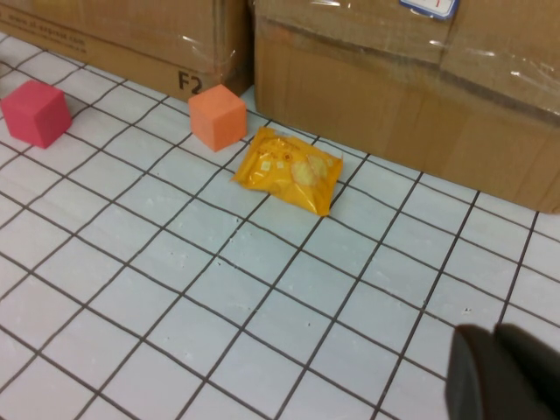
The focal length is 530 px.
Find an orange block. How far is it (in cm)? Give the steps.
Pixel: (219, 113)
Endpoints: (192, 130), (245, 104)
Size in the image = sqrt((245 - 192)**2 + (130 - 104)**2) = 59 px
Real size ~ 5.1 cm
Distance = focal length * real size / size in the image = 530 * 5.1 / 59 = 45.8 cm
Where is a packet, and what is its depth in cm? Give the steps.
Pixel: (284, 166)
Endpoints: (280, 197), (301, 140)
Size in the image = sqrt((301 - 280)**2 + (197 - 140)**2) = 61 px
Real size ~ 4.8 cm
Distance = focal length * real size / size in the image = 530 * 4.8 / 61 = 41.7 cm
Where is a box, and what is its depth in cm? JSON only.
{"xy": [395, 104], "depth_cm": 40.5}
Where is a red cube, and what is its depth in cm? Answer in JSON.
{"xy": [36, 111], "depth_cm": 40.0}
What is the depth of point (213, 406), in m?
0.308
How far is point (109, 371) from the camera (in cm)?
31.7
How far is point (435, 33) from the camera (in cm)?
35.1
